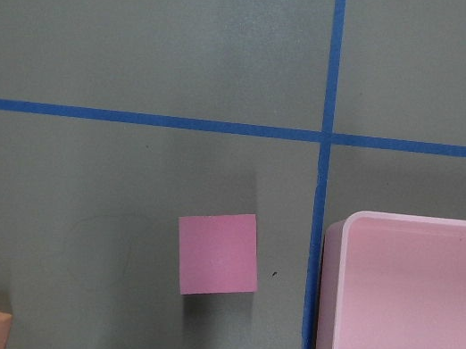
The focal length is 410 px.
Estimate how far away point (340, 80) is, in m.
0.387
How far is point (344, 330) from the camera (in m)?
0.377
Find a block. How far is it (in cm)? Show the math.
Position in the image: (217, 244)
Edges: (180, 255), (256, 253)
Size in the image = √((256 - 180)² + (255 - 253)²) = 76 px
Actual size ≈ 5.9 cm
Depth = focal length · actual size / size in the image = 410 · 5.9 / 76 = 31.8 cm
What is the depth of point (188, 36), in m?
0.390
